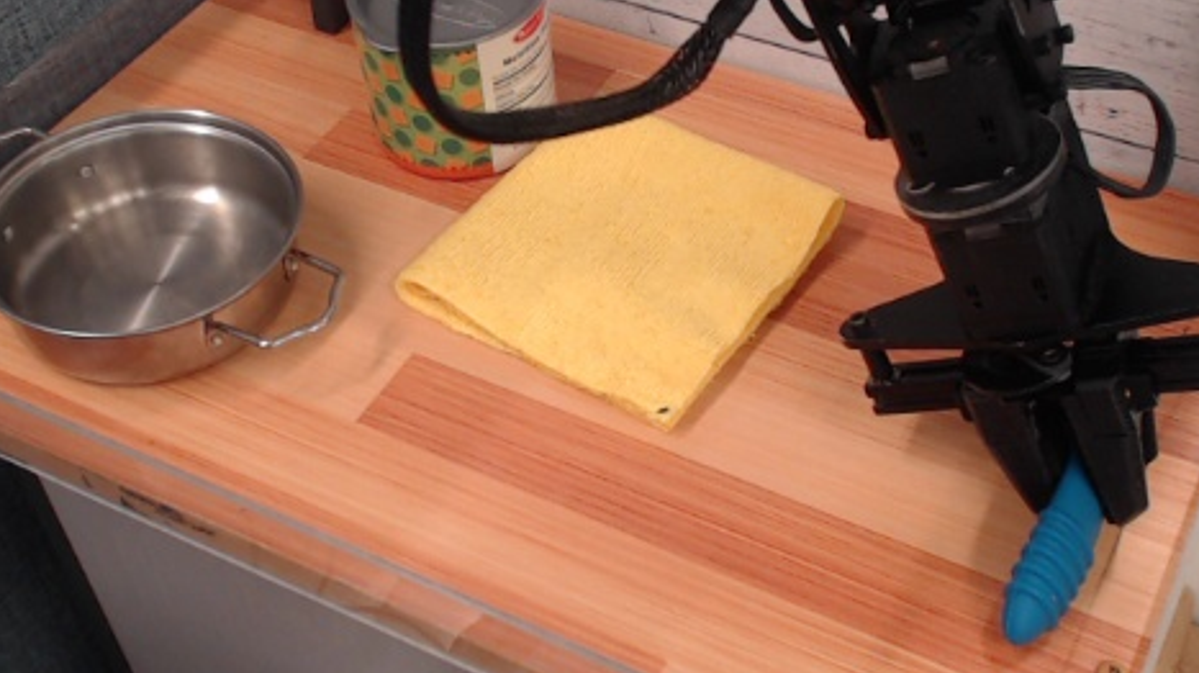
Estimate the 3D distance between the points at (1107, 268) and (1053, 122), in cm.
4.2
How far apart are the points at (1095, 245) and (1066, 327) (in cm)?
3.2
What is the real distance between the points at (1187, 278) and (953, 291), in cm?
5.5
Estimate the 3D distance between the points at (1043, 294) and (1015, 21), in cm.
7.1
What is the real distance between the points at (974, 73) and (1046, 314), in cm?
6.8
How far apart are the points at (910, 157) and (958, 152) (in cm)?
1.1
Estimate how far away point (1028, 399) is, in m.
0.405
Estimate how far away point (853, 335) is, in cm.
41.2
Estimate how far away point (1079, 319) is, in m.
0.379
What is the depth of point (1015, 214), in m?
0.361
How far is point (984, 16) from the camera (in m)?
0.351
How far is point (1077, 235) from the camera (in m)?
0.385
